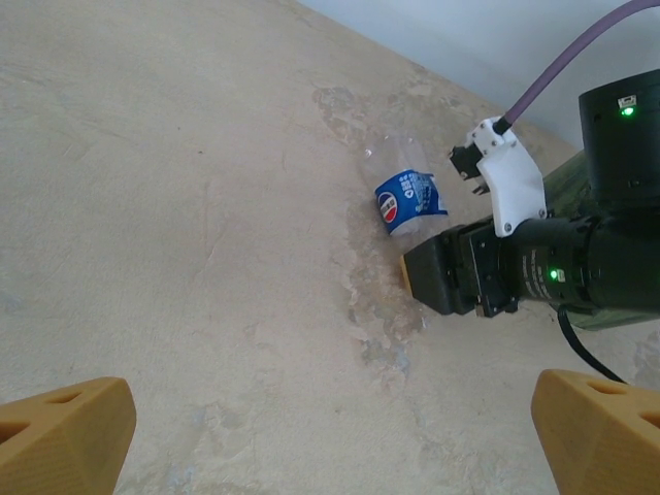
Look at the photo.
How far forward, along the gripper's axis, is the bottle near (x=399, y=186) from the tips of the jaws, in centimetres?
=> The bottle near (x=399, y=186) is 26 cm ahead.
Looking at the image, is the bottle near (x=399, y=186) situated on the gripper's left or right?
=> I'm going with right.
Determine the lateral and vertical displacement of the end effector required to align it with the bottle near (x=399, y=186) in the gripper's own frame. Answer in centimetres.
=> You'd move 6 cm to the right and 3 cm down.
